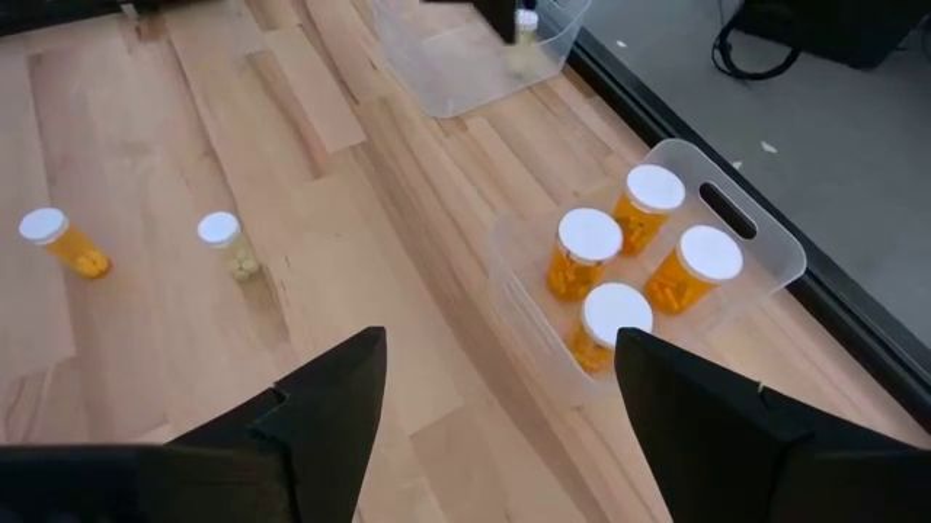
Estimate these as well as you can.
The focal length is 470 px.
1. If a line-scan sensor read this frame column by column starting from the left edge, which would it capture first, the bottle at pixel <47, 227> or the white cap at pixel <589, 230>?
The bottle.
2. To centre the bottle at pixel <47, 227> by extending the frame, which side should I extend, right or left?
Left.
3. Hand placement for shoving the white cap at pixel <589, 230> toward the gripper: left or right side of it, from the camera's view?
Right.
